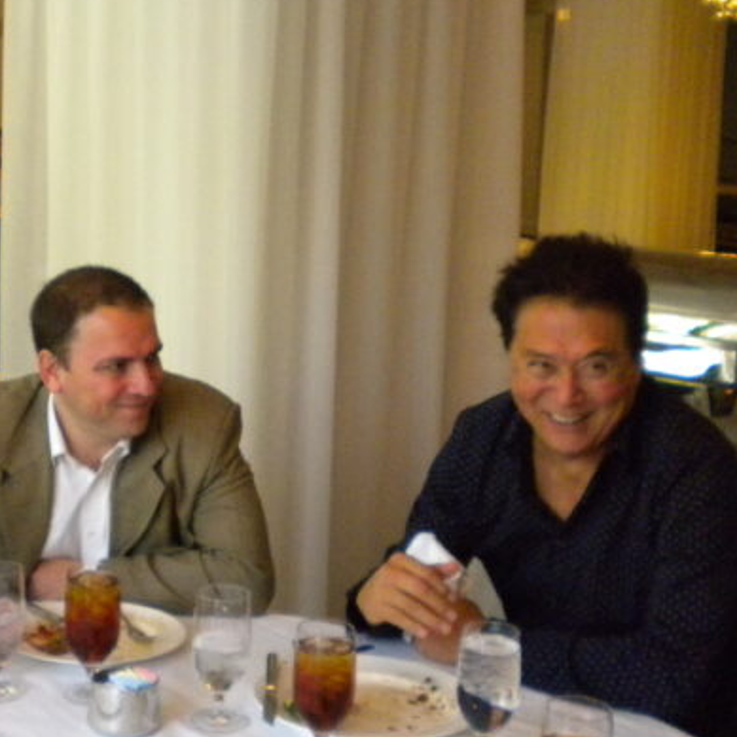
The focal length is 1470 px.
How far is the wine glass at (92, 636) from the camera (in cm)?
190.9
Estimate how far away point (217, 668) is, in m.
1.764
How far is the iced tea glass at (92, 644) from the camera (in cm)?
190.9
